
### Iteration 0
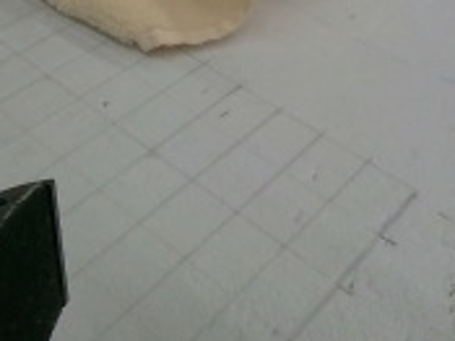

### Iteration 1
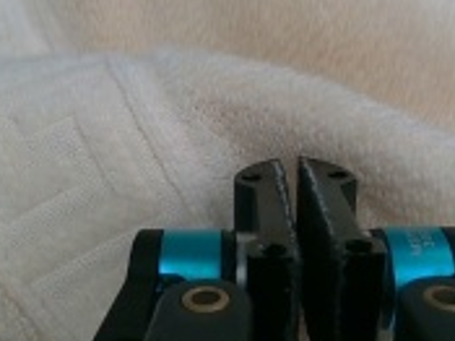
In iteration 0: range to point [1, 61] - 225 mm

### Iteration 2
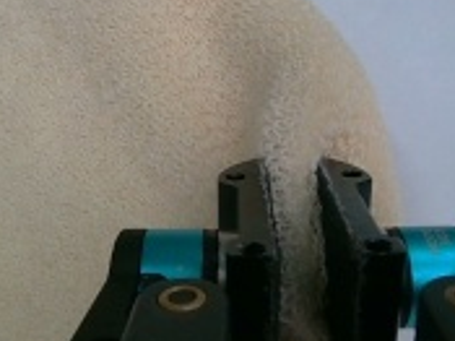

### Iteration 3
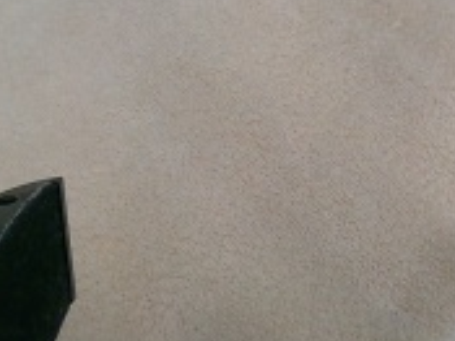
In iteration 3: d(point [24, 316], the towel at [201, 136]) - 105 mm
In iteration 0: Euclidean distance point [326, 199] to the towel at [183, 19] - 101 mm
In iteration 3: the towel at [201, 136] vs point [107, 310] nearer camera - Point [107, 310]
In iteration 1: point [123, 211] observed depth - 145 mm
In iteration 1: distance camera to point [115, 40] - 178 mm
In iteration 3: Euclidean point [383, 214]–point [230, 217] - 44 mm
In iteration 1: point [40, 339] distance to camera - 127 mm
